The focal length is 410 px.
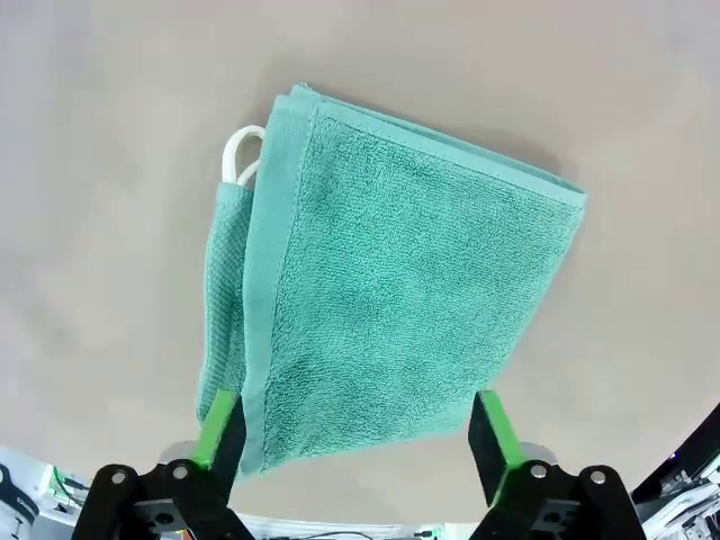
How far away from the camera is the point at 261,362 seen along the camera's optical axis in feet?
0.666

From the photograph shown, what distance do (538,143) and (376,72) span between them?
0.092m

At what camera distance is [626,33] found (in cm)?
15.8

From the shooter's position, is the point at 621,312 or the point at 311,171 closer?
the point at 311,171

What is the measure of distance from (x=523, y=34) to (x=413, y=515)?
45.6 centimetres

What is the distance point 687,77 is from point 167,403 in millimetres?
419

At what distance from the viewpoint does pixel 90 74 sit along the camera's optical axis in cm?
14.7

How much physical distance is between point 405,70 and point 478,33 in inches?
1.57

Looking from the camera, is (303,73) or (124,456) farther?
(124,456)

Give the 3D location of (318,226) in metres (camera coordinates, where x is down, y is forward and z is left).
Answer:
(-0.024, 0.184, 0.019)

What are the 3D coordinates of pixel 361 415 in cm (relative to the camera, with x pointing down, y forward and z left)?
(8.3, 23.8, 0.0)

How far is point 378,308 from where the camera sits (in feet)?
0.696

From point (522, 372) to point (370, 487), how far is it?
184 millimetres

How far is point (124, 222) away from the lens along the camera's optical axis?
0.191 m

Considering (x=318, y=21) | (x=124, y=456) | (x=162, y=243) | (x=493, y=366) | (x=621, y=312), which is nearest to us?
(x=318, y=21)

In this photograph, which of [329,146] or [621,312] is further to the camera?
[621,312]

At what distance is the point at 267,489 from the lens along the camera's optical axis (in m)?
0.342

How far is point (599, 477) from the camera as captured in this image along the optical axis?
0.264 feet

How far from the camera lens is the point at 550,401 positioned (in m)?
0.314

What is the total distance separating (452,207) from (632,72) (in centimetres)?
13.6

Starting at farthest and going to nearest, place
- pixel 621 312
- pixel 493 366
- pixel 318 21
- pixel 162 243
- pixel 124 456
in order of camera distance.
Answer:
pixel 124 456, pixel 621 312, pixel 493 366, pixel 162 243, pixel 318 21

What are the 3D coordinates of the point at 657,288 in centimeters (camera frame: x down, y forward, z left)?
(0.7, 25.9, -23.0)

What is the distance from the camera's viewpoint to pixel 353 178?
175 millimetres
